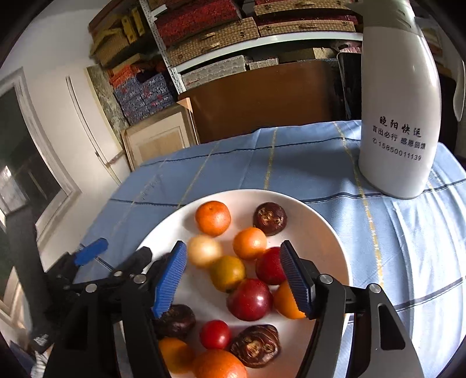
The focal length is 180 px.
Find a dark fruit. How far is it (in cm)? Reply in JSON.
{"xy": [270, 218], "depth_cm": 20.1}
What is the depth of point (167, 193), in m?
0.369
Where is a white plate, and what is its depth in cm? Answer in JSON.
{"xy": [324, 230], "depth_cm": 16.5}
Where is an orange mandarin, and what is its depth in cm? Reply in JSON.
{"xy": [212, 217], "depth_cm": 21.4}
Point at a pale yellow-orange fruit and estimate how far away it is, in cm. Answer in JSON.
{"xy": [204, 251], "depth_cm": 17.9}
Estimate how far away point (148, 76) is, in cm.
101.5
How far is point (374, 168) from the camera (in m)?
0.203
